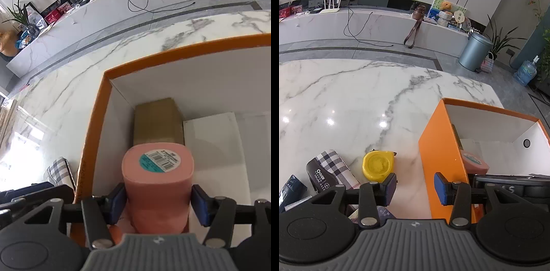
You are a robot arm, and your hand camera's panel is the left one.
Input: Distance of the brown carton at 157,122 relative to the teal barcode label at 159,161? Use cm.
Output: About 6.6cm apart.
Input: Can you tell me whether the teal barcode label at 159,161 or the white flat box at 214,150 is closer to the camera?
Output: The teal barcode label is in front.
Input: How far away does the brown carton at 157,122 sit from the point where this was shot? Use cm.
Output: Roughly 19.0cm.
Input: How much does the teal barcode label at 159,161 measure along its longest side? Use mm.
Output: Maybe 29mm.
